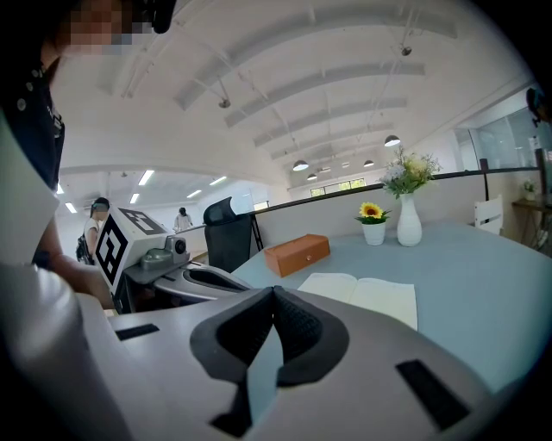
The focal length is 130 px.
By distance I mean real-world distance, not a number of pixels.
As the crow flies, the spot at (272, 138) to the spot at (244, 233) is 4.11 meters.
As the crow flies, the spot at (267, 201) to the spot at (299, 165) is 2.11 meters.
As the crow flies, the spot at (217, 169) to the spot at (372, 170) is 5.86 meters.
Looking at the spot at (217, 169) and the spot at (267, 201), the one further back is the spot at (267, 201).
The camera's distance to the spot at (244, 233) comes out to 0.82 meters.
Of the two, the spot at (372, 170) and the spot at (272, 138), the one nearest the camera is the spot at (272, 138).
The spot at (299, 165) is at a depth of 3.82 meters.
Relative to the camera, the spot at (271, 178) sits at a depth of 5.17 meters.
